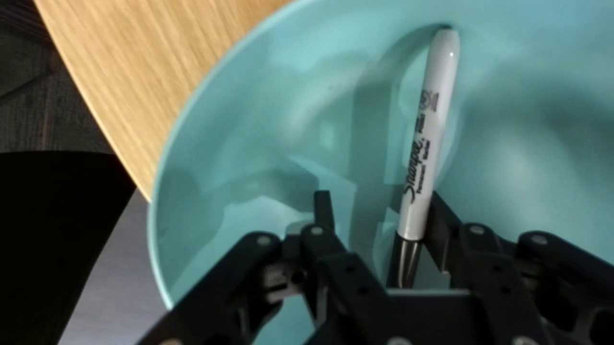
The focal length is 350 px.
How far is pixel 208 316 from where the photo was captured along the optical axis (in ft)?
0.28

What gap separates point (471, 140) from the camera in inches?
6.29

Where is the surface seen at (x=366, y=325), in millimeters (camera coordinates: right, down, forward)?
(12, 32, 74)

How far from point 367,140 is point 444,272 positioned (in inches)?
2.49

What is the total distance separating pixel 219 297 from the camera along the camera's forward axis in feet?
0.30

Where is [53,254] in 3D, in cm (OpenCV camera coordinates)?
(-19.3, 6.1, 26.5)

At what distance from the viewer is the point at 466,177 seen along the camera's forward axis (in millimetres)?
168

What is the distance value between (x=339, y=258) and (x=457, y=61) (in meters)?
0.09

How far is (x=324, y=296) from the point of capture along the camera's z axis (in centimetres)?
9.9

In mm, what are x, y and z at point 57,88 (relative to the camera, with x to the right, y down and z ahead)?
(-640, -217, 894)

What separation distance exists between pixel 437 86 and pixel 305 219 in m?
0.08

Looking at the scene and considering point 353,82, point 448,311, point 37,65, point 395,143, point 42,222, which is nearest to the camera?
point 448,311

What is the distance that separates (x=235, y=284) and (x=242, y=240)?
2.3 cm

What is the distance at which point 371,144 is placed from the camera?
0.520ft

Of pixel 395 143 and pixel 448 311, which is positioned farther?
pixel 395 143

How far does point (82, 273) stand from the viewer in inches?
10.12

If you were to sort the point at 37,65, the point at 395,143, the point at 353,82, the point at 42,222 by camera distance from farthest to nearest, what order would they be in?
the point at 37,65 > the point at 42,222 > the point at 395,143 > the point at 353,82

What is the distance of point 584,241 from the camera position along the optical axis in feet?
0.48

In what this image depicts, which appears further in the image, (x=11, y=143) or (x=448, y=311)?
(x=11, y=143)

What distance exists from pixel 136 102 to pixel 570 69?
168 mm

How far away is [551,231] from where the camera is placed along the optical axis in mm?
157

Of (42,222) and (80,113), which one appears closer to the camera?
(42,222)

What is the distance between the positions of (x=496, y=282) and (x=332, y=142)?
0.09 metres
